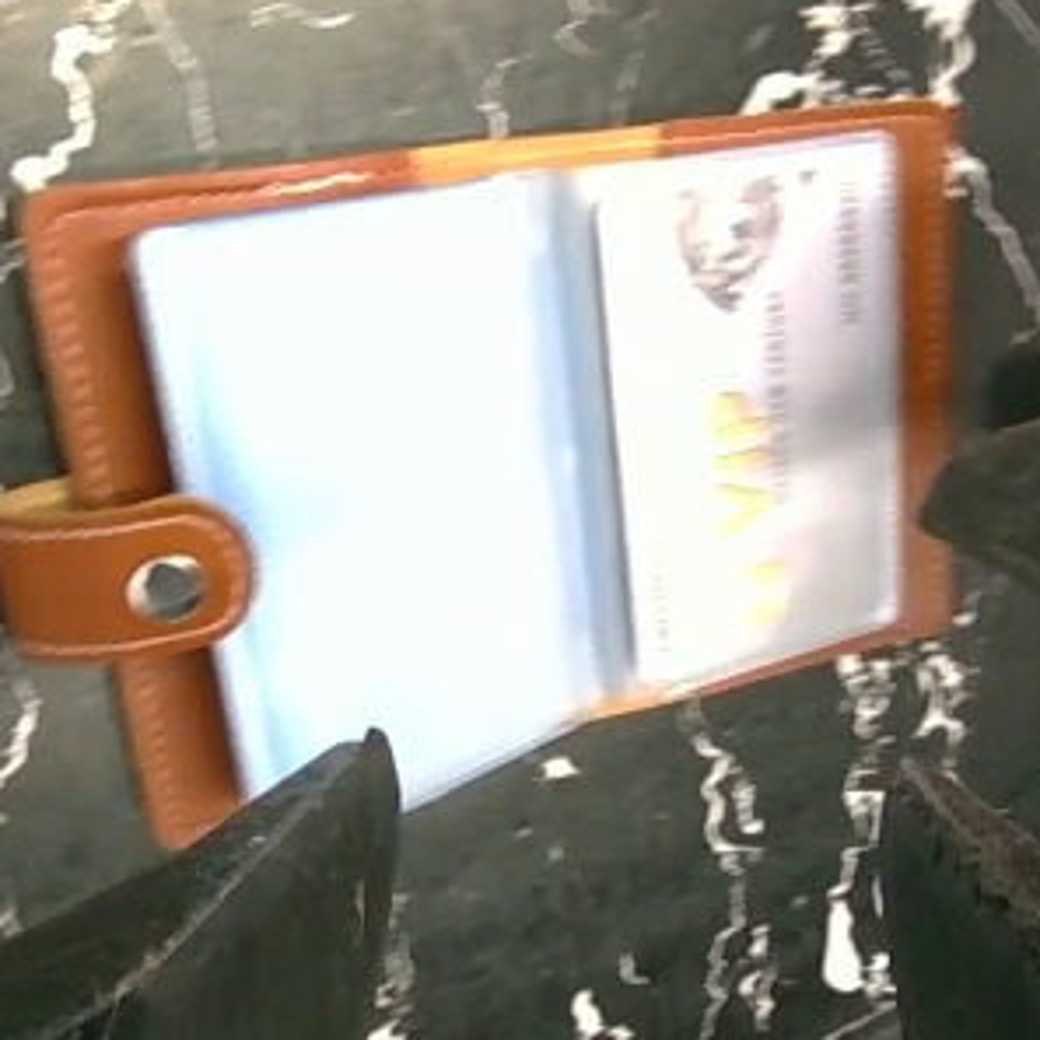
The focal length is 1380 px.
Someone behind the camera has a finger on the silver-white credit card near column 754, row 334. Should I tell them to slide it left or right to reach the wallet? left
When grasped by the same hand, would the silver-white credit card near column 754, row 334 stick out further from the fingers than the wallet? no
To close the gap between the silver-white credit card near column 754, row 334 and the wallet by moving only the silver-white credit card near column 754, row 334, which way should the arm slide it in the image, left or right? left
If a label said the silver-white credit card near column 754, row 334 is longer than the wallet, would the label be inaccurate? yes
